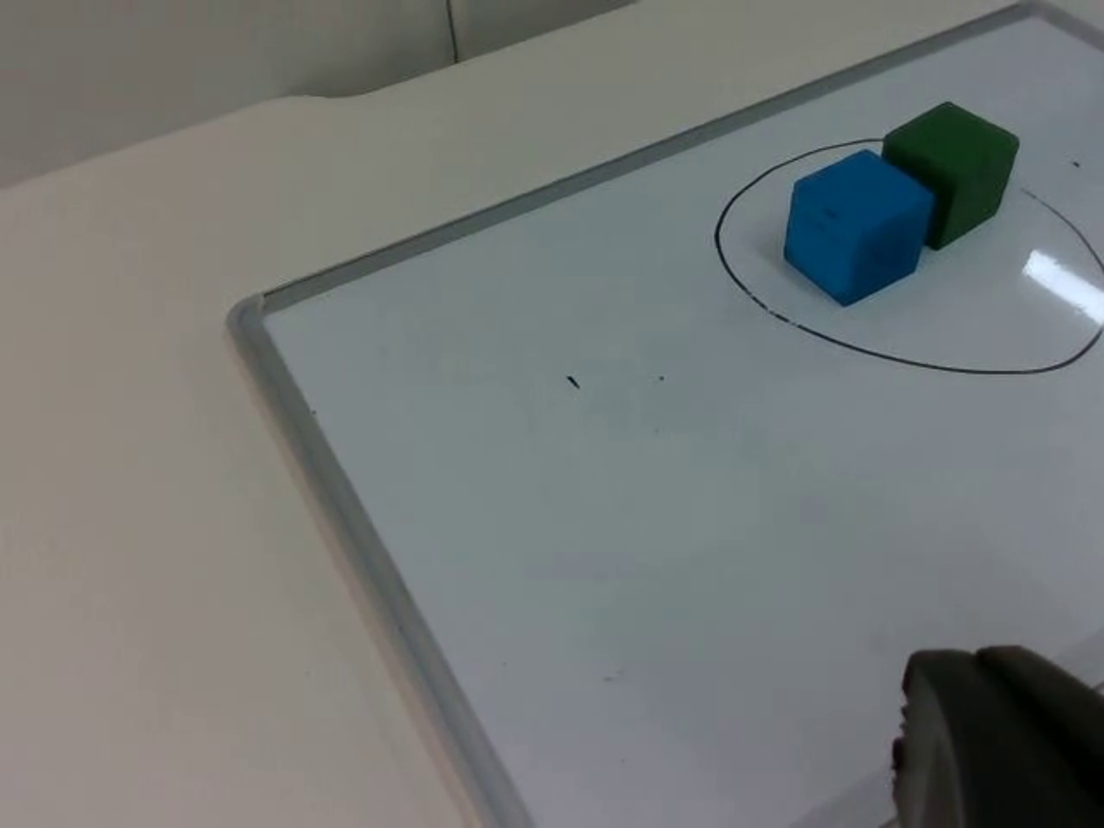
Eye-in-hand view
Query: Planning a pinch grasp on the blue cube near (859,216): how wide is it?
Result: Something like 7.9 centimeters.
Query: distance the blue cube near (859,216) and the green cube near (953,150)
Result: 7.4 centimeters
Query: What's the range from the camera to the blue cube near (859,216)?
Result: Roughly 51.7 centimeters.
